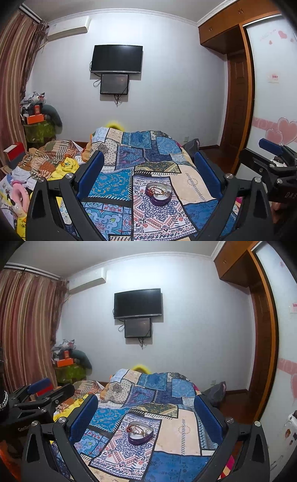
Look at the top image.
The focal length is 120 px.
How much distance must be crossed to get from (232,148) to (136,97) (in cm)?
194.5

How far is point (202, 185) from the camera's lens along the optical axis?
424 millimetres

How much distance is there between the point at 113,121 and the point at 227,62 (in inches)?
96.25

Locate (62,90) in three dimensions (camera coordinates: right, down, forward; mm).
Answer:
(-1344, -472, 1387)

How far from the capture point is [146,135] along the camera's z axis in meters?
1.048

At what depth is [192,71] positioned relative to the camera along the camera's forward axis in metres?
1.727

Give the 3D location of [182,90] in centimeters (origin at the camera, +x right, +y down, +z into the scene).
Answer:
(53.9, -47.8, 176.3)

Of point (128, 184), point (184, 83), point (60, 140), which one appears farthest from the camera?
point (184, 83)

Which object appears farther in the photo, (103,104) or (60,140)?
(103,104)

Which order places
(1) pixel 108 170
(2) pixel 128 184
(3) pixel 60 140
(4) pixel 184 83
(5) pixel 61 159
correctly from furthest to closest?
1. (4) pixel 184 83
2. (3) pixel 60 140
3. (5) pixel 61 159
4. (1) pixel 108 170
5. (2) pixel 128 184

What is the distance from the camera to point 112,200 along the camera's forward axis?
1.014ft

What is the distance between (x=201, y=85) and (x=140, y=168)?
1.823m

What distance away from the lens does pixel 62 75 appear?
1.339 meters

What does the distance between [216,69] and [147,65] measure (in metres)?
1.382

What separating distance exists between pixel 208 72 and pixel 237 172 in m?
1.723

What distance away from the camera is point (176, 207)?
0.975 ft

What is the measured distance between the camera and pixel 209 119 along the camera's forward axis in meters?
1.984

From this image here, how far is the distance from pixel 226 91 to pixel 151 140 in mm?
1927

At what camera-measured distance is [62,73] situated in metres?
1.333

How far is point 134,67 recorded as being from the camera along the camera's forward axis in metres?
1.489

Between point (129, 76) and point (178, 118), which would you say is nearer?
point (129, 76)

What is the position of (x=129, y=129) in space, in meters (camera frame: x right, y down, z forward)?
(-0.286, 0.135, 1.736)
